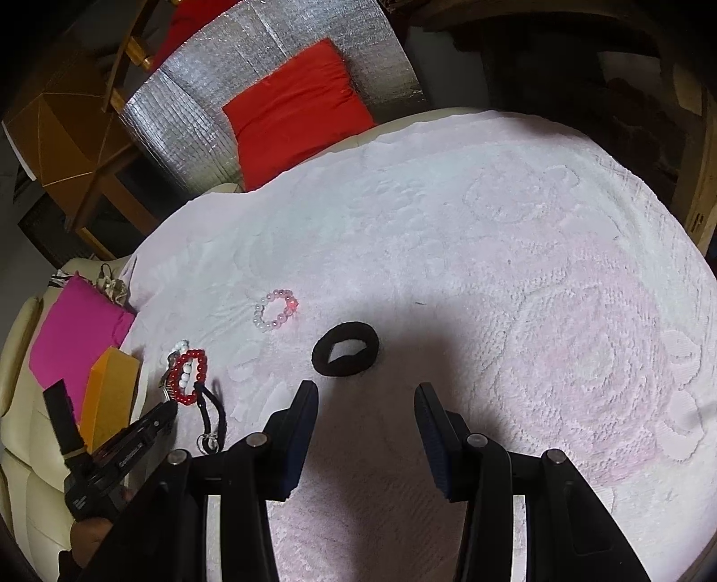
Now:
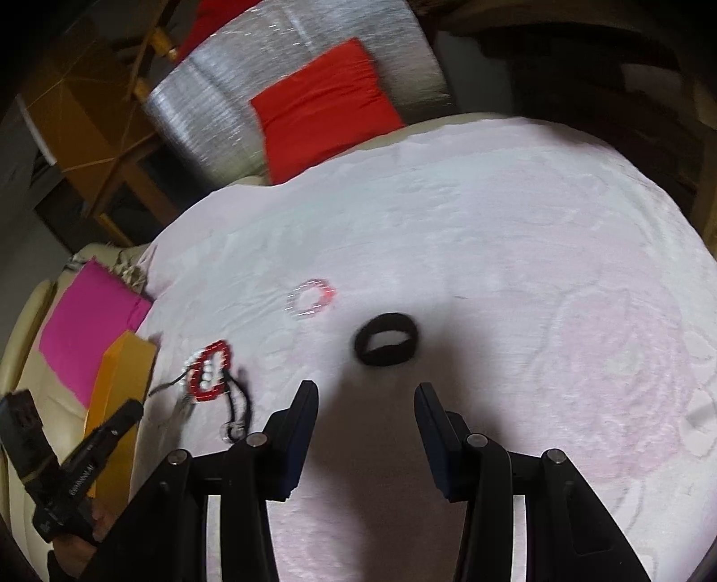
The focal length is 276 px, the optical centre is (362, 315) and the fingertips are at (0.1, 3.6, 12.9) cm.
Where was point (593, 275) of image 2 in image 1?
[561, 273]
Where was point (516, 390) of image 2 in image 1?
[474, 399]
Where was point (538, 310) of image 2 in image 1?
[500, 313]
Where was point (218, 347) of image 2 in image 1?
[196, 355]
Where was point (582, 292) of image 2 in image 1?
[548, 292]
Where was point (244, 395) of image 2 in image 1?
[217, 407]
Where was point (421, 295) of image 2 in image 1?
[381, 302]
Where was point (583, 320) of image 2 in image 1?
[548, 323]
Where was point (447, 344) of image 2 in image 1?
[406, 352]
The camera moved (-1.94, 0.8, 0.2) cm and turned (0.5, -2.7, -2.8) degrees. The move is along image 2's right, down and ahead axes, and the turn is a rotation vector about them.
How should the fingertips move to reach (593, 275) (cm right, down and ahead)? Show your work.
In image 1: (561, 273)
Lens distortion: too large to triangulate
Depth by eye ≈ 13.9 cm
Right of the camera ≈ 16.0 cm
Down from the camera ≈ -2.8 cm
Offset = (right, down, depth) − fingertips = (16.0, -2.8, 13.9) − (0.1, 3.6, 12.9) = (15.9, -6.4, 1.0) cm
Is that point where the fingertips would close? no
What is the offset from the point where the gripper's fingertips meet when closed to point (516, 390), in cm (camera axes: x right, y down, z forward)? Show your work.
In image 1: (474, 399)
Lens distortion: too large to triangulate
Depth by eye ≈ 13.0 cm
Right of the camera ≈ 8.4 cm
Down from the camera ≈ 4.1 cm
Offset = (right, down, depth) − fingertips = (8.4, 4.1, 13.0) − (0.1, 3.6, 12.9) = (8.3, 0.5, 0.1) cm
Is that point where the fingertips would close? no
